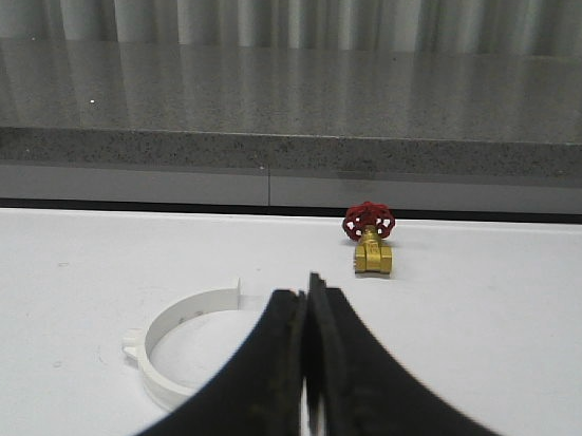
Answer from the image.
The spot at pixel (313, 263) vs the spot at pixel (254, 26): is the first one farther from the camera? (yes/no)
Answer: no
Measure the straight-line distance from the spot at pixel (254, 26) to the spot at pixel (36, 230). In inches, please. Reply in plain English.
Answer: About 25.5 in apart.
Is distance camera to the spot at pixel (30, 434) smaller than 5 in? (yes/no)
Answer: no
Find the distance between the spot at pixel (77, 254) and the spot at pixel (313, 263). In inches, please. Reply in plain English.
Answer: Just about 9.2 in.
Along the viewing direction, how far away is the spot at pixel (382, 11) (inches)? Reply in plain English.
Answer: Approximately 38.9 in.
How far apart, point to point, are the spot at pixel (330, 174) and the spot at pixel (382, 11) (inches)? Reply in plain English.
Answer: Straight line: 21.7 in.
